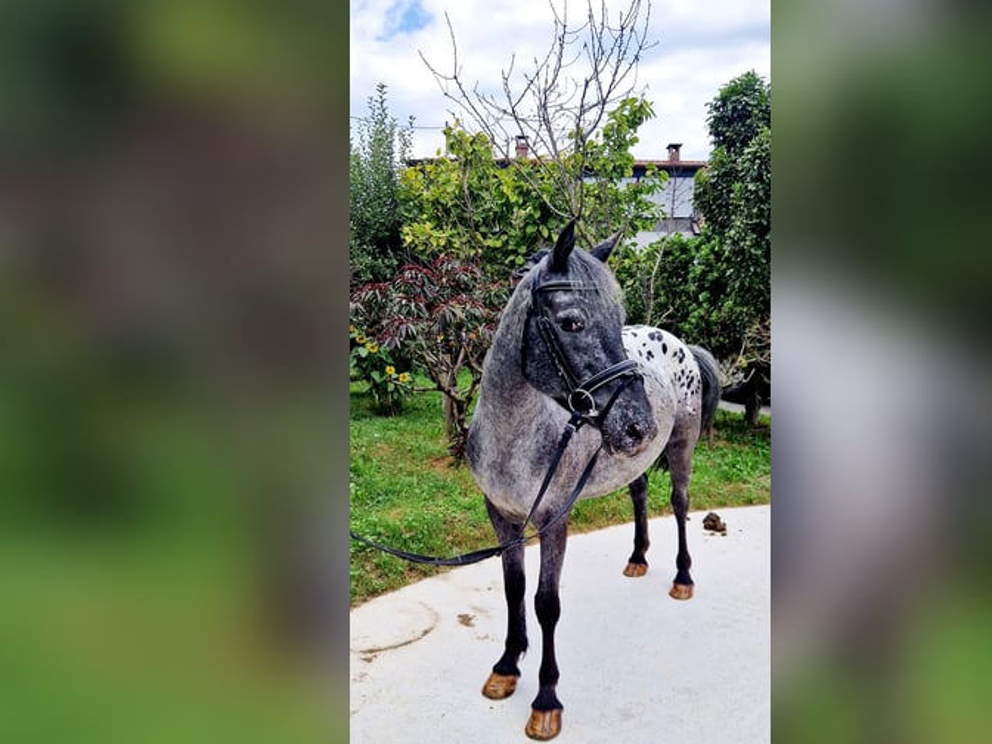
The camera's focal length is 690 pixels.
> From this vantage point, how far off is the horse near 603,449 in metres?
2.49 meters
